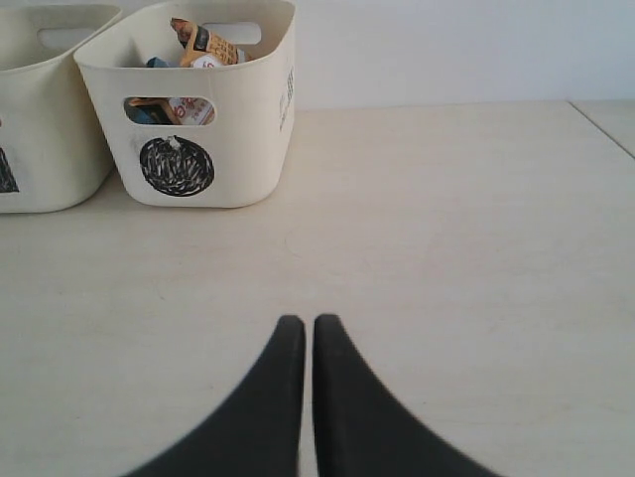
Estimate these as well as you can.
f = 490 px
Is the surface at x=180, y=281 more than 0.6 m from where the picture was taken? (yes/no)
no
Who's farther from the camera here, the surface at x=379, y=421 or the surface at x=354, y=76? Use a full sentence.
Measured from the camera, the farther of the surface at x=379, y=421 and the surface at x=354, y=76 is the surface at x=354, y=76.
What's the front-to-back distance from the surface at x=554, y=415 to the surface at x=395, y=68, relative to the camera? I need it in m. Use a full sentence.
Along the optical axis, the surface at x=395, y=68 is offset behind the surface at x=554, y=415 by 0.35 m.
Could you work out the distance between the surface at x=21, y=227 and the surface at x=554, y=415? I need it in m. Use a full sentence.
The segment joining the surface at x=21, y=227 and the surface at x=554, y=415 has a length of 0.46 m.
